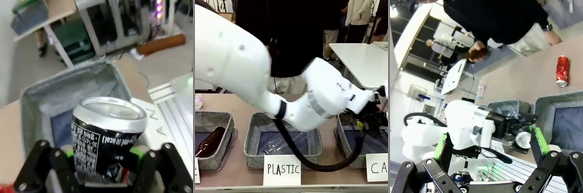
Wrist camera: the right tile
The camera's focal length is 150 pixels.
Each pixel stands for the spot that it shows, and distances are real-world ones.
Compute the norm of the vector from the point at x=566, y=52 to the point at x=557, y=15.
Just about 180.9 centimeters.
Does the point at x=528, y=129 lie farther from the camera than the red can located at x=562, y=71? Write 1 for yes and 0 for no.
0
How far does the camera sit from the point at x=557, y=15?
Roughly 187.7 centimeters from the viewpoint.
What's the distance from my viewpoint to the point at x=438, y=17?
It's about 467.3 centimeters away.
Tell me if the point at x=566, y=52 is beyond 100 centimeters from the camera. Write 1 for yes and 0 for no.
0
